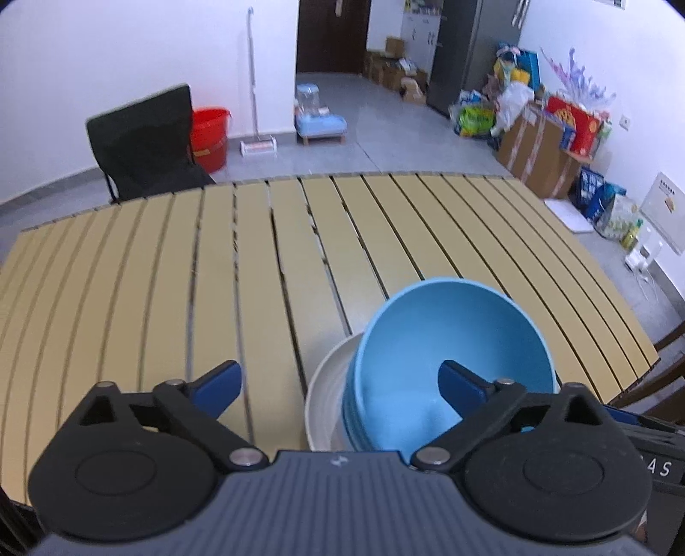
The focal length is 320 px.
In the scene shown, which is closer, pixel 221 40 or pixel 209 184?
pixel 209 184

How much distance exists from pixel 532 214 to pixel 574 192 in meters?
1.70

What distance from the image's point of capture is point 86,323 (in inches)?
12.40

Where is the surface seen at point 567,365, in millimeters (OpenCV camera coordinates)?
(295, 104, 334)

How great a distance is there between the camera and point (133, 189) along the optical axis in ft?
2.82

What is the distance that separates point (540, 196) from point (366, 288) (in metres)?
1.83

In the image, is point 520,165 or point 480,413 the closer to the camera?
point 480,413

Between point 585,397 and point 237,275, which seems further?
point 237,275

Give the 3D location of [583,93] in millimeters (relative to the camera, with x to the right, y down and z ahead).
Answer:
(1719, -1371, 1464)

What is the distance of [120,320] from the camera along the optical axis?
327 mm

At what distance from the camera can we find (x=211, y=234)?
44.0cm

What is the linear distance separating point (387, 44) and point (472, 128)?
2159 mm

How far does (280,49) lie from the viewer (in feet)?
4.28

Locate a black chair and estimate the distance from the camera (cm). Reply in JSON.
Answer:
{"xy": [146, 146], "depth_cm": 80.6}

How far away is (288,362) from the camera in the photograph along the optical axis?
12.49 inches

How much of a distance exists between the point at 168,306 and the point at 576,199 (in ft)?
7.57

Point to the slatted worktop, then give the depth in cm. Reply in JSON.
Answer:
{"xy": [257, 265], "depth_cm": 40.5}

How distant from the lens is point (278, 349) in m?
0.33

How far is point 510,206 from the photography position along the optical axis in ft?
1.88
